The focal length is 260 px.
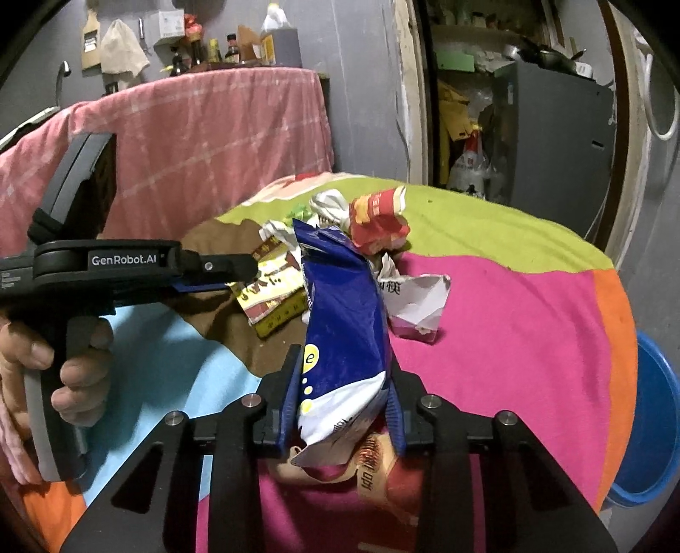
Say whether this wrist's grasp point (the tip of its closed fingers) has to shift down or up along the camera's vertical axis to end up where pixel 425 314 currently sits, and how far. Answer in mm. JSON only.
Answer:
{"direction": "up", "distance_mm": 20}

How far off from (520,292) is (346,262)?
0.417 ft

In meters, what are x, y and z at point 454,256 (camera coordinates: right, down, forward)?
(0.095, -0.022, 0.197)

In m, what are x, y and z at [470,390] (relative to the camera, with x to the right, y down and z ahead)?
(0.069, 0.055, 0.114)

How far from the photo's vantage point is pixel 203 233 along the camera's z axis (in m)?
0.29

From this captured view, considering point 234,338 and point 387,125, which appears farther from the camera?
point 387,125

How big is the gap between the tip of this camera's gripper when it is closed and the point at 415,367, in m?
0.04

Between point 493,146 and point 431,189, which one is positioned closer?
point 431,189

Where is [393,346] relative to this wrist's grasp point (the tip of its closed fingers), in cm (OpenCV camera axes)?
(3.1, 0.0, 1.6)

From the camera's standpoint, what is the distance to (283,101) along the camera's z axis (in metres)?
0.44

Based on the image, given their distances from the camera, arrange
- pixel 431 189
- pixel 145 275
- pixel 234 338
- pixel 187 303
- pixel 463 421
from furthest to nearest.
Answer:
1. pixel 431 189
2. pixel 187 303
3. pixel 234 338
4. pixel 145 275
5. pixel 463 421

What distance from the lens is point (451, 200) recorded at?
0.28 m

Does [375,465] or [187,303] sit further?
[187,303]

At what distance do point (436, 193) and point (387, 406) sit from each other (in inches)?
11.47

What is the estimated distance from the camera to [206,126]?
315mm

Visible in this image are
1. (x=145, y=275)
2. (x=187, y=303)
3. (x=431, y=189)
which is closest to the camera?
(x=145, y=275)

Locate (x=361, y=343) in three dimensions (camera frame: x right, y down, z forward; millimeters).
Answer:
(9, 23, 99)

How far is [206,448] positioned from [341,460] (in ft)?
0.15

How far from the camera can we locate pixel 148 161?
253mm

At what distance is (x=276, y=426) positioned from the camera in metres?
0.07

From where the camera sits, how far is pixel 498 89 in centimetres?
80.5

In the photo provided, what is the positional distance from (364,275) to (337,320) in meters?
0.03

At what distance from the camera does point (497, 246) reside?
0.641 feet

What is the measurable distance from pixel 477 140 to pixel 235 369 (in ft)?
5.50

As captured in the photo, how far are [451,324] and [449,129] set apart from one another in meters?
1.56

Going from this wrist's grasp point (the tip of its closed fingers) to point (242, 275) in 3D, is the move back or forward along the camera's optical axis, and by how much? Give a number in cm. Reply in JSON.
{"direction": "forward", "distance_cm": 2.9}

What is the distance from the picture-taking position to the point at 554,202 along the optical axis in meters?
0.76
